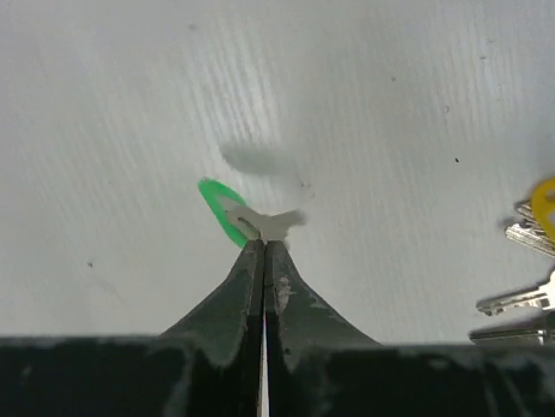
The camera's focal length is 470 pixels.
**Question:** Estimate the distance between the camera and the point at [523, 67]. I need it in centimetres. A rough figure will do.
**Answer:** 18 centimetres.

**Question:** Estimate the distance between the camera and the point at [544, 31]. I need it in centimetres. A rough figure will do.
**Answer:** 17 centimetres.

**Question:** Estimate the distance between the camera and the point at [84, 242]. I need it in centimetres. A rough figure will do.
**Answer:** 23 centimetres.

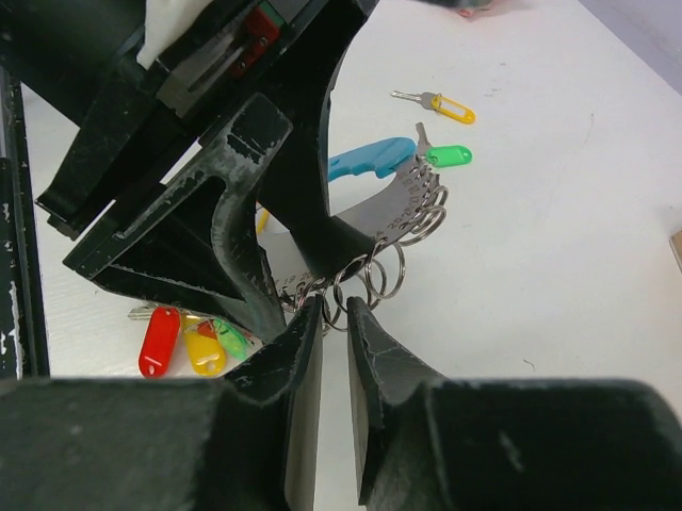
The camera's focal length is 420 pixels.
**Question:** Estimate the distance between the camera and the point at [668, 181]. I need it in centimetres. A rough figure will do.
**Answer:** 42 centimetres.

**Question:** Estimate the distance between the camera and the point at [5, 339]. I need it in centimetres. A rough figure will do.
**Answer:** 26 centimetres.

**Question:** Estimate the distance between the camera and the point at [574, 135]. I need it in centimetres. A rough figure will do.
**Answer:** 44 centimetres.

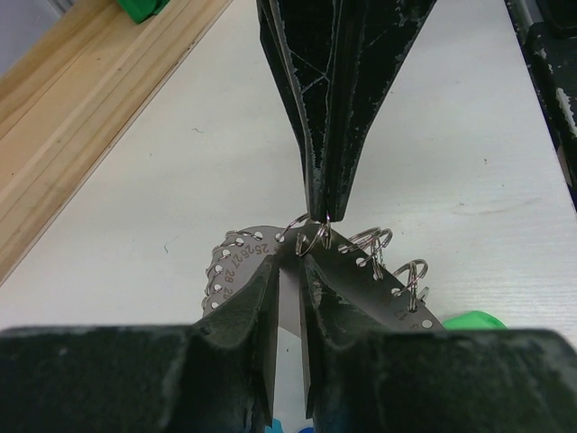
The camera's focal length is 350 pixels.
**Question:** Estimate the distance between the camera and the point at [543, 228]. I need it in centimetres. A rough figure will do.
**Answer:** 22 centimetres.

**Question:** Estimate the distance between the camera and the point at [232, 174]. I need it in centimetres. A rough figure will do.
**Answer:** 33 centimetres.

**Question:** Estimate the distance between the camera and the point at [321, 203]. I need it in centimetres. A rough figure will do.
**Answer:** 12 centimetres.

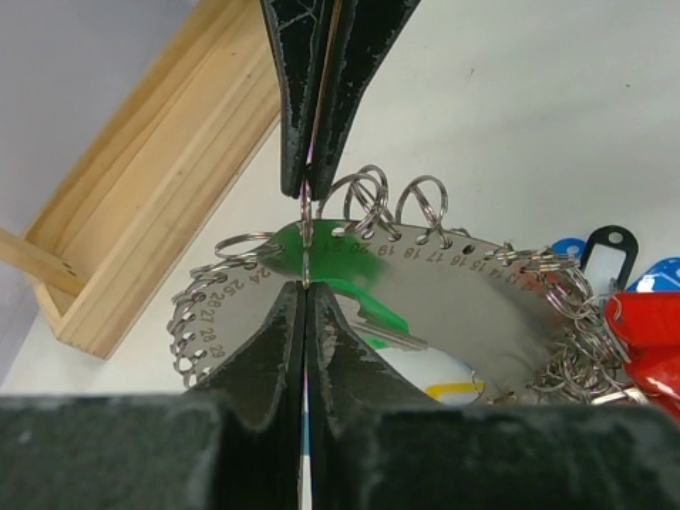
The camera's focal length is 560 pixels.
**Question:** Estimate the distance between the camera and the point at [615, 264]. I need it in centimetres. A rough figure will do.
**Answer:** 26 centimetres.

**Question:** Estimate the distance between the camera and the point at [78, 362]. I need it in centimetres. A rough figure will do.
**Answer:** 51 centimetres.

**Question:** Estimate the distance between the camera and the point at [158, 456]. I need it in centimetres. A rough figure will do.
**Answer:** 3 centimetres.

